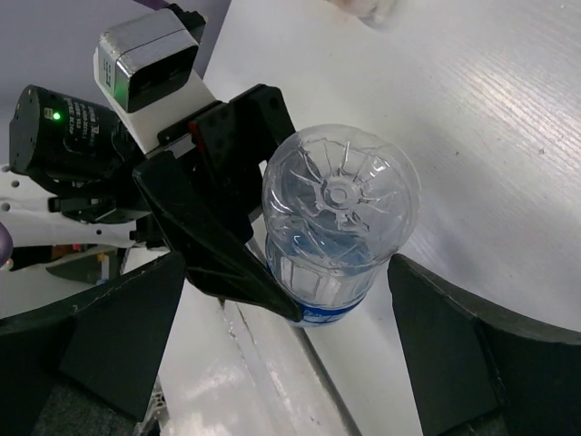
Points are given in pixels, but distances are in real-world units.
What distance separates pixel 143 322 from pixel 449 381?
0.296ft

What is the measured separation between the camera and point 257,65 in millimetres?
544

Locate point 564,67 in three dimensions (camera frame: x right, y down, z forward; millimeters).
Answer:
(188, -104, 249)

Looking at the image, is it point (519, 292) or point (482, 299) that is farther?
point (519, 292)

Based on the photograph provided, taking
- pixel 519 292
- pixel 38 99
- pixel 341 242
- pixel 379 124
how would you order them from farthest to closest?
pixel 379 124 > pixel 519 292 > pixel 38 99 > pixel 341 242

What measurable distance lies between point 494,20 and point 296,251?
10.37 inches

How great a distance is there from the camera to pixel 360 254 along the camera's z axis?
0.161 meters

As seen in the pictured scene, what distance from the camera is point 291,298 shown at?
7.88 inches

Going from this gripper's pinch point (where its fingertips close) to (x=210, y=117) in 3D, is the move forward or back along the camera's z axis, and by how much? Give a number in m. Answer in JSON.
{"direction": "forward", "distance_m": 0.065}

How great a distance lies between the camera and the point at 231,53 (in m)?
0.604

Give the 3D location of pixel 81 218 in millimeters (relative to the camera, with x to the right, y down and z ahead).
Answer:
(-203, 3, 330)

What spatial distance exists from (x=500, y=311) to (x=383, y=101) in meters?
0.317

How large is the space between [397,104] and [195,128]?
8.75 inches

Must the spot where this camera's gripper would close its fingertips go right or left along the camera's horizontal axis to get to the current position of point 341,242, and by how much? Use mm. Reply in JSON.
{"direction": "right", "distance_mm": 25}

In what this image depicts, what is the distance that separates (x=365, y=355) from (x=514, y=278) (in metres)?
0.176

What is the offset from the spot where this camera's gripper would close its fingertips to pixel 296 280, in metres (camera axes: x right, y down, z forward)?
(0.005, 0.014, 0.034)

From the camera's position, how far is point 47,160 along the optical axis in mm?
226

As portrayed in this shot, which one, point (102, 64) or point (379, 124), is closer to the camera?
point (102, 64)

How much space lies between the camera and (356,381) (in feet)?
1.278

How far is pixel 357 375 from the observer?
0.389 meters

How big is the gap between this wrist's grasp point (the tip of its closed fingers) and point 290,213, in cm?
2.6

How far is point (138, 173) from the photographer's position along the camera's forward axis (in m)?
0.182

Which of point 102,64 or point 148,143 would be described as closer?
point 102,64

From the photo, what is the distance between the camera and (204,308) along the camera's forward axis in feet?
2.191

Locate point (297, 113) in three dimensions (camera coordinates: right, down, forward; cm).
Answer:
(-0.2, -13.4, 47.1)

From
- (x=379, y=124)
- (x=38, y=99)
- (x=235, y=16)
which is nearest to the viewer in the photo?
(x=38, y=99)

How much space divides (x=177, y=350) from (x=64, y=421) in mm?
761
